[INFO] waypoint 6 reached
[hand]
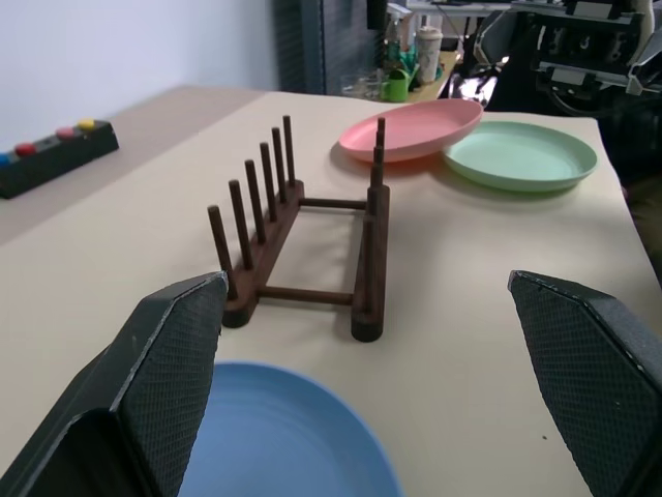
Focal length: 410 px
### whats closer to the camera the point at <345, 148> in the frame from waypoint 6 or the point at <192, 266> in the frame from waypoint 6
The point at <192, 266> in the frame from waypoint 6.

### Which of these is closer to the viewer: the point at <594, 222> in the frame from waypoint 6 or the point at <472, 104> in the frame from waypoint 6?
The point at <594, 222> in the frame from waypoint 6.

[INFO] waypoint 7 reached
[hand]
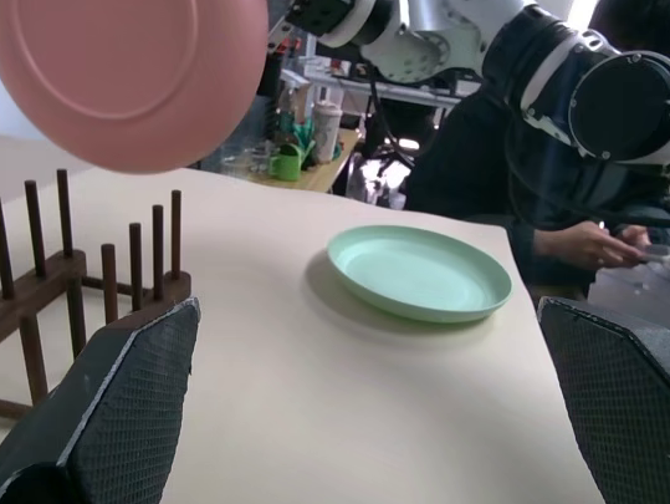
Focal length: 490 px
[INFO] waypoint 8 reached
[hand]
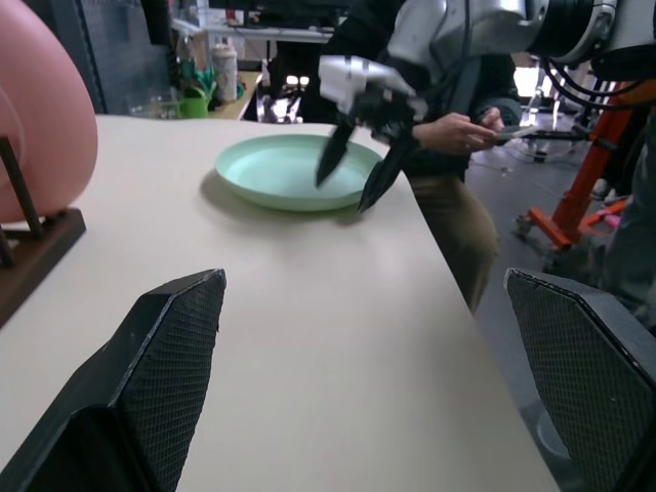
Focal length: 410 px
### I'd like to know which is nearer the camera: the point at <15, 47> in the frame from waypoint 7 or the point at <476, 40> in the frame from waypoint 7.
The point at <15, 47> in the frame from waypoint 7.

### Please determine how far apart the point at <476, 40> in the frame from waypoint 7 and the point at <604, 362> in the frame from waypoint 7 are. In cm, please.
35.3 centimeters.

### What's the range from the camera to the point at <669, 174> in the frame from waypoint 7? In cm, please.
31.2 centimeters.

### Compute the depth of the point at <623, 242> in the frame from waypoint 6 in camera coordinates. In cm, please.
37.0 centimeters.

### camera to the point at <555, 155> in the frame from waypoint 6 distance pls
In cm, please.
52.0 centimeters.

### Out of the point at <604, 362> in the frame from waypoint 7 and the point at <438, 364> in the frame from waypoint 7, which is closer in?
The point at <604, 362> in the frame from waypoint 7.

